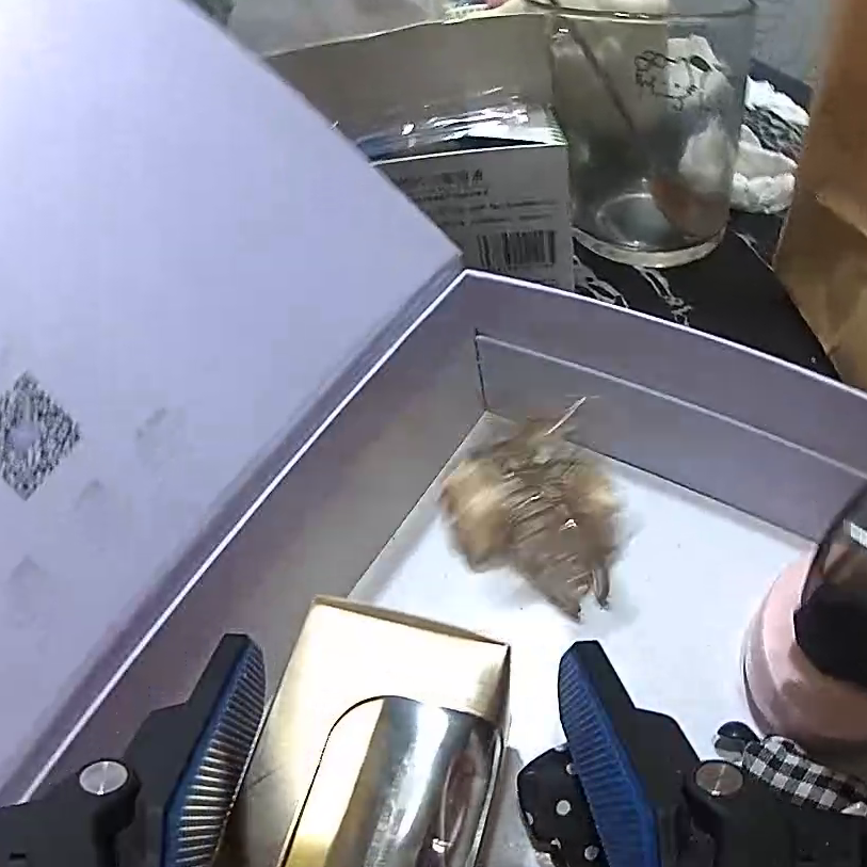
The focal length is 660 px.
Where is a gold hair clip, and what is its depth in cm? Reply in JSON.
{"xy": [536, 507], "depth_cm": 15.9}
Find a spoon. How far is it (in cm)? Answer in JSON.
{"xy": [591, 51], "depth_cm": 19.8}
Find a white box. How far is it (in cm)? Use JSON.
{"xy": [675, 357], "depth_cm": 14.9}
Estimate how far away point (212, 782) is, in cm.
8.3
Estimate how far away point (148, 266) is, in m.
0.129
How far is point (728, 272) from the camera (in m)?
0.233
